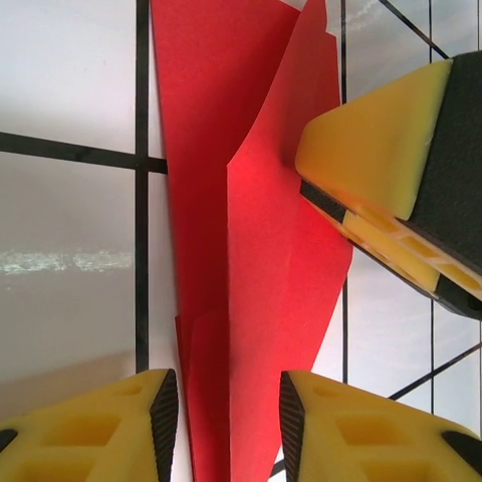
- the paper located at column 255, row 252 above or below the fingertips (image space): above
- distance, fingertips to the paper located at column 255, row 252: 4.1 cm
